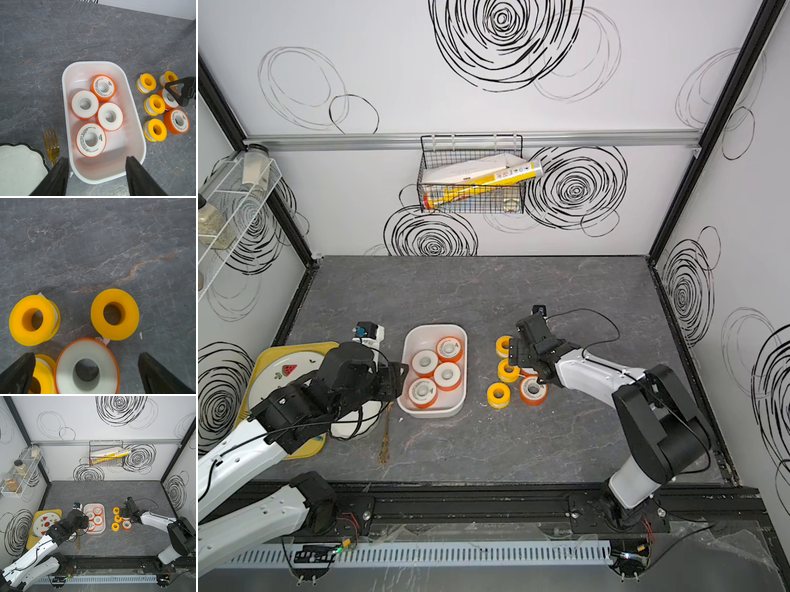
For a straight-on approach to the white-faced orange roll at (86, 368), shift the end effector 0cm to the left and 6cm down.
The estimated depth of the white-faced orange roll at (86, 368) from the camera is 14cm.
